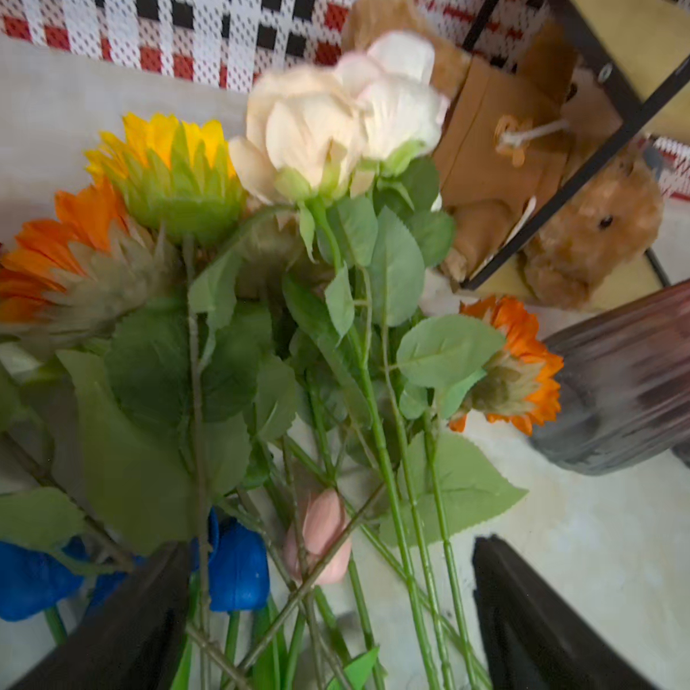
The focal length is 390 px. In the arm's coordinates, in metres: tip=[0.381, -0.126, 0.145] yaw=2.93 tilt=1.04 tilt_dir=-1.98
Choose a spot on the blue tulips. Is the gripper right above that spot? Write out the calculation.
Blue tulips: at (240, 568)
Spot straight below the gripper: (260, 573)
Offset right in the image ≈ -0.011 m
Offset up in the image ≈ 0.002 m
Image right, in the arm's axes = (cos(yaw), sin(yaw)) = (cos(2.93), sin(2.93)) = (-0.978, 0.210)
Image up, in the arm's axes = (-sin(yaw), cos(yaw)) = (-0.210, -0.978)
Move = offset right × image right + offset up × image up = -0.011 × (-0.978, 0.210) + 0.002 × (-0.210, -0.978) = (0.010, -0.004) m
New position = tip + move = (0.381, -0.126) + (0.010, -0.004) = (0.391, -0.130) m
Length of the move = √(0.010² + (-0.004)²) = 0.011 m
Lined up (within 0.02 m)? 0.011 < 0.02, so yes
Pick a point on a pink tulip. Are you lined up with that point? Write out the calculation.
Pink tulip: at (319, 534)
Spot straight below the gripper: (260, 573)
Offset right in the image ≈ 0.028 m
Offset up in the image ≈ 0.016 m
Image right, in the arm's axes = (cos(yaw), sin(yaw)) = (cos(2.93), sin(2.93)) = (-0.978, 0.210)
Image up, in the arm's axes = (-sin(yaw), cos(yaw)) = (-0.210, -0.978)
Move = offset right × image right + offset up × image up = 0.028 × (-0.978, 0.210) + 0.016 × (-0.210, -0.978) = (-0.031, -0.010) m
New position = tip + move = (0.381, -0.126) + (-0.031, -0.010) = (0.350, -0.136) m
Length of the move = √((-0.031)² + (-0.010)²) = 0.033 m
Lined up (within 0.02 m)? 0.033 ≥ 0.02, so no
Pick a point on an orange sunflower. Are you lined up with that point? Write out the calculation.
Orange sunflower: at (71, 257)
Spot straight below the gripper: (260, 573)
Offset right in the image ≈ -0.101 m
Offset up in the image ≈ 0.110 m
Image right, in the arm's axes = (cos(yaw), sin(yaw)) = (cos(2.93), sin(2.93)) = (-0.978, 0.210)
Image up, in the arm's axes = (-sin(yaw), cos(yaw)) = (-0.210, -0.978)
Move = offset right × image right + offset up × image up = -0.101 × (-0.978, 0.210) + 0.110 × (-0.210, -0.978) = (0.076, -0.129) m
New position = tip + move = (0.381, -0.126) + (0.076, -0.129) = (0.457, -0.255) m
Length of the move = √(0.076² + (-0.129)²) = 0.150 m
Lined up (within 0.02 m)? 0.150 ≥ 0.02, so no
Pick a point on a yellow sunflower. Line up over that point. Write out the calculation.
Yellow sunflower: at (172, 167)
Spot straight below the gripper: (260, 573)
Offset right in the image ≈ -0.068 m
Offset up in the image ≈ 0.156 m
Image right, in the arm's axes = (cos(yaw), sin(yaw)) = (cos(2.93), sin(2.93)) = (-0.978, 0.210)
Image up, in the arm's axes = (-sin(yaw), cos(yaw)) = (-0.210, -0.978)
Move = offset right × image right + offset up × image up = -0.068 × (-0.978, 0.210) + 0.156 × (-0.210, -0.978) = (0.034, -0.167) m
New position = tip + move = (0.381, -0.126) + (0.034, -0.167) = (0.415, -0.293) m
Length of the move = √(0.034² + (-0.167)²) = 0.170 m
Lined up before the move (within 0.02 m)? 0.170 ≥ 0.02, so no
